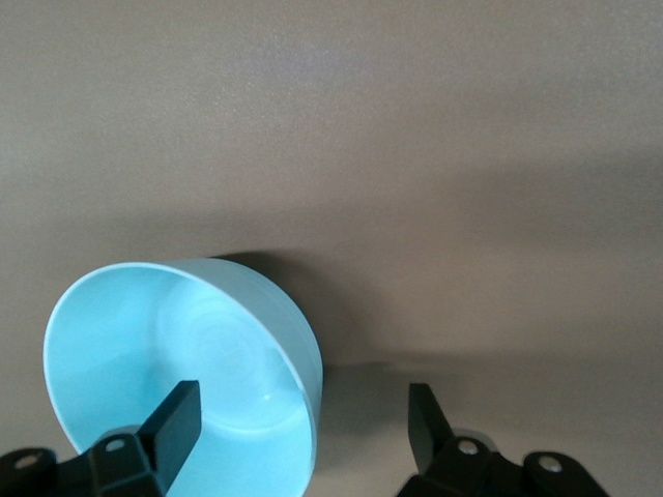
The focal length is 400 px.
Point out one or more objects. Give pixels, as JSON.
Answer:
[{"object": "blue bowl", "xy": [175, 374]}]

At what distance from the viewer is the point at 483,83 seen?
0.14 meters

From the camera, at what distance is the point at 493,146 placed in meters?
0.14

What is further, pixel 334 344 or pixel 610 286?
pixel 334 344

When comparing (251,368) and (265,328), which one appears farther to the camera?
(251,368)

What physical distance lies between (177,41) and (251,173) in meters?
0.06

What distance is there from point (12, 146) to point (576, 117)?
9.86 inches

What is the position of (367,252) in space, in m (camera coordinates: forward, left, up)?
(0.164, -0.013, -0.001)

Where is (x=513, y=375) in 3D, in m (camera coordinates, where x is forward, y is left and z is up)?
(0.161, -0.073, -0.051)

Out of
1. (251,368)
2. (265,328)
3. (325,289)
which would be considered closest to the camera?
(265,328)

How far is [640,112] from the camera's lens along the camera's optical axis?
0.13m

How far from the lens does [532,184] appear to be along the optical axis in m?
0.14

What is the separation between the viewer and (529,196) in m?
0.14

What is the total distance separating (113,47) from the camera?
170 mm

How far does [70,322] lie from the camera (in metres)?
0.17

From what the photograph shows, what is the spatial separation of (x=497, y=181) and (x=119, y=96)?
16.3 cm

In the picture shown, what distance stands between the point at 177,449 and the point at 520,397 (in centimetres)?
13.2

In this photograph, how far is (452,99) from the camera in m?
0.14
